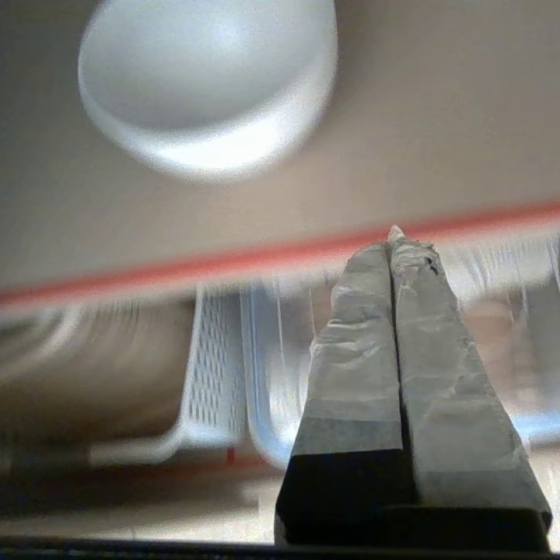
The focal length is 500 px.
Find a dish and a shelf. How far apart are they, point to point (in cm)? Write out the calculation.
Dish: at (207, 86), depth ≈ 25.9 cm
Shelf: at (549, 204), depth ≈ 23.4 cm
Difference in the image plane ≈ 18.1 cm
Depth difference = 25.9 - 23.4 = 2.5 cm
Total distance = √(difference in the image plane² + depth difference²) = √(18.1² + 2.5²) = 18.3 cm
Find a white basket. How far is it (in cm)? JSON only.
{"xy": [211, 374], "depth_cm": 51.6}
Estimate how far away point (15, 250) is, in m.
0.275
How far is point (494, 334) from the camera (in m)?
0.465
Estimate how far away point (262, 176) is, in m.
0.266
